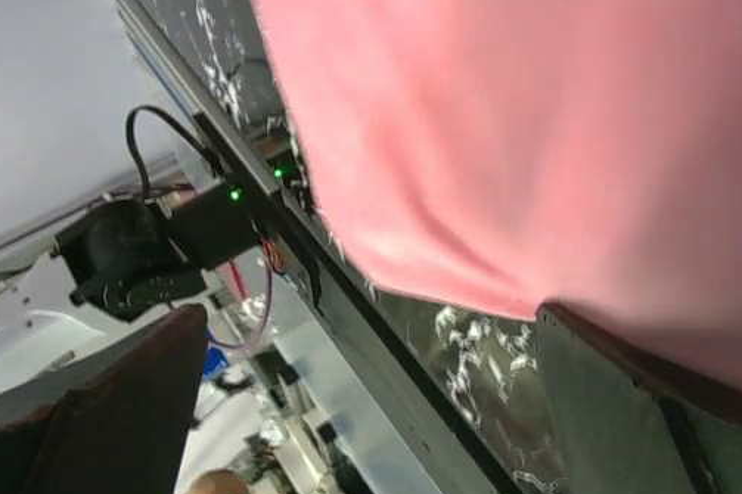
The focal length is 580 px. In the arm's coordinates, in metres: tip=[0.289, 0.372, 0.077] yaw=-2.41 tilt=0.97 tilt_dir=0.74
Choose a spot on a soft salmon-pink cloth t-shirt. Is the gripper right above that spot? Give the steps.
Soft salmon-pink cloth t-shirt: at (607, 53)
Where the gripper would land: (446, 266)
Error right in the picture ≈ 0.019 m
Error up in the picture ≈ 0.073 m
Picture right, in the arm's axes = (cos(yaw), sin(yaw)) = (cos(-2.41), sin(-2.41)) = (-0.744, -0.668)
Picture up, in the arm's axes = (-sin(yaw), cos(yaw)) = (0.668, -0.744)
Move = error right × picture right + error up × picture up = 0.019 × (-0.744, -0.668) + 0.073 × (0.668, -0.744) = (0.035, -0.067) m
New position = tip + move = (0.289, 0.372) + (0.035, -0.067) = (0.324, 0.305) m
Length of the move = √(0.035² + (-0.067)²) = 0.076 m
Lined up (within 0.02 m)? 0.076 ≥ 0.02, so no
